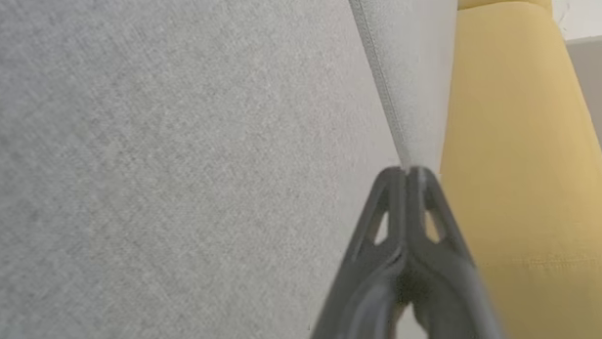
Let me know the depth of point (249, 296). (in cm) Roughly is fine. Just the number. 23
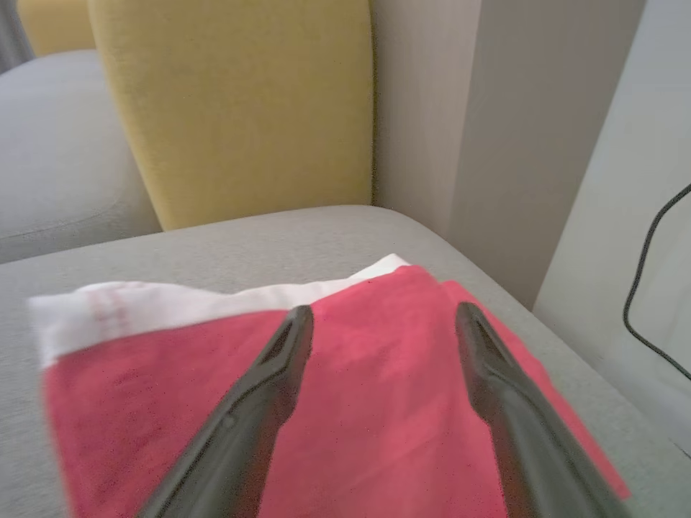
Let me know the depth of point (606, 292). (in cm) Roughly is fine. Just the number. 48
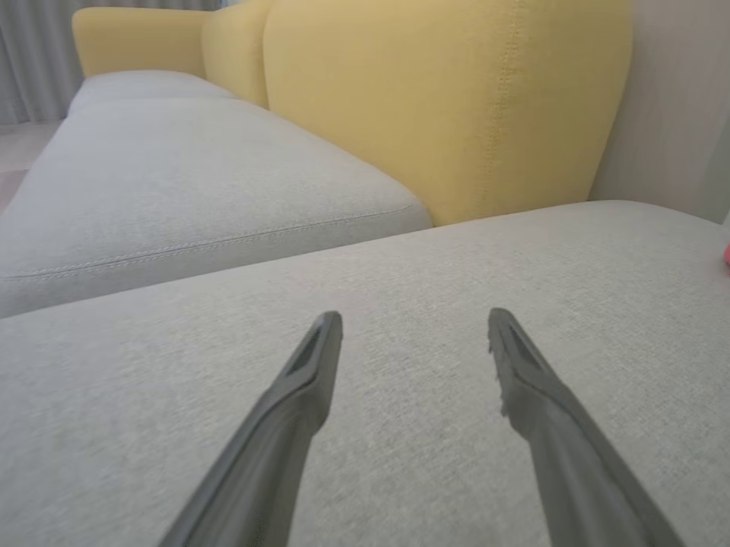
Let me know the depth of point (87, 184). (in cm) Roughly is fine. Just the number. 51
